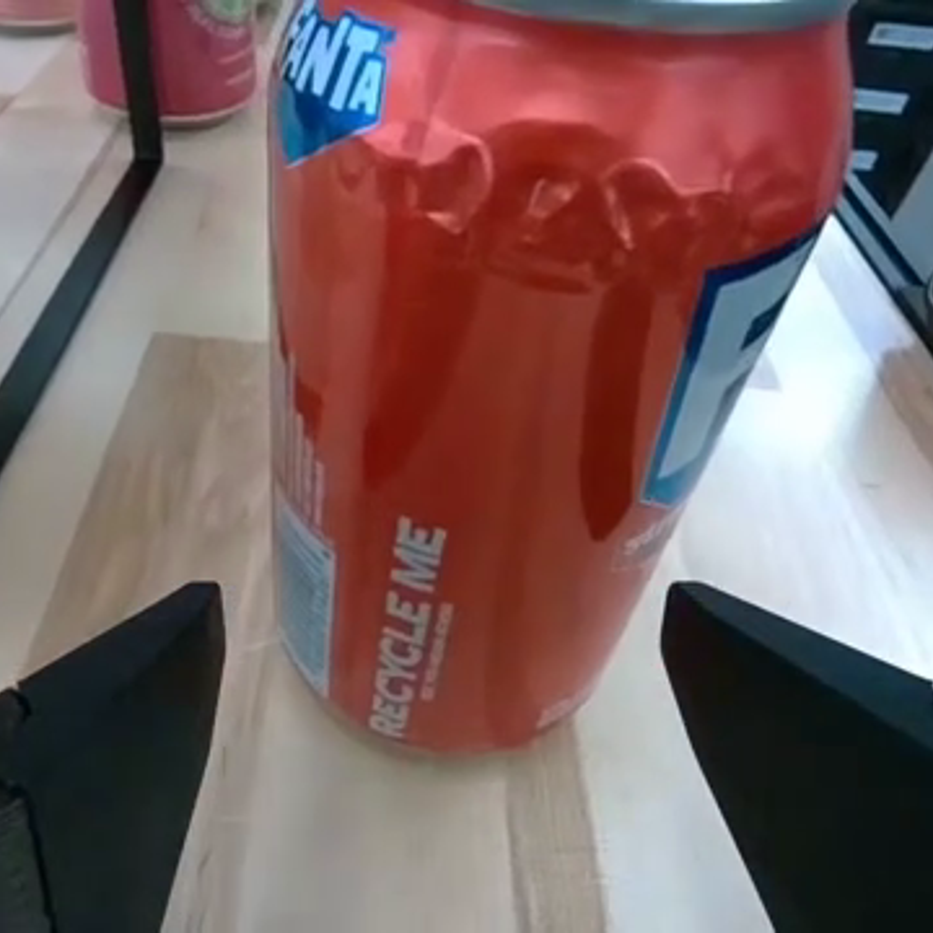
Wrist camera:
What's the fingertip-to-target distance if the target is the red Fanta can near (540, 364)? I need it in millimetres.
Around 38 millimetres to the red Fanta can near (540, 364).

